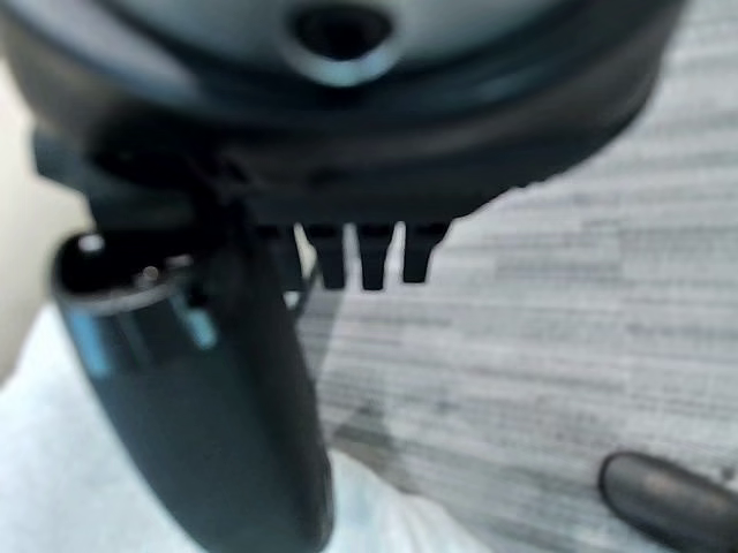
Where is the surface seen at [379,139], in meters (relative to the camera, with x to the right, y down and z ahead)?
(0.002, -0.021, 0.050)

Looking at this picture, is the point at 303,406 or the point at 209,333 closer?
the point at 209,333

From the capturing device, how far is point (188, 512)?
0.093 meters

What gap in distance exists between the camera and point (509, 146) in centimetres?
5.4

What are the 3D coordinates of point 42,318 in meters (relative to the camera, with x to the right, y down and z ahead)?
(-0.163, 0.015, 0.172)

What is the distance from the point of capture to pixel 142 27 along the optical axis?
0.132 feet

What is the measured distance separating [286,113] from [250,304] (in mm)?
41

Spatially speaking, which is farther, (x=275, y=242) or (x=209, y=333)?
(x=275, y=242)

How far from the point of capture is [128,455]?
0.267ft

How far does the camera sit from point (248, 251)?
0.243 ft

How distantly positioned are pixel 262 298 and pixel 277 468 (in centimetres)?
4.7

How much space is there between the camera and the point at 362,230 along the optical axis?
0.110 metres

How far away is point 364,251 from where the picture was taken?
124 mm

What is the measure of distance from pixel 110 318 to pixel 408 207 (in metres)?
0.058

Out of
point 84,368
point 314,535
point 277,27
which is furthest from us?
point 314,535

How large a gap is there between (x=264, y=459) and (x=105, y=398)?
3.8cm

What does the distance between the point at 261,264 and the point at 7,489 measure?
15.1 centimetres

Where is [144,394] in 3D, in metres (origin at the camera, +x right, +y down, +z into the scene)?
(-0.044, 0.021, 0.069)

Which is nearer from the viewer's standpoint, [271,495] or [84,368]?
[84,368]

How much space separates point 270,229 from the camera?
0.091 metres

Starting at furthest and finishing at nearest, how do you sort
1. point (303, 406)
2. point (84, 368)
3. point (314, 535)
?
1. point (314, 535)
2. point (303, 406)
3. point (84, 368)

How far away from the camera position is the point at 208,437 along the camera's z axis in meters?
0.078
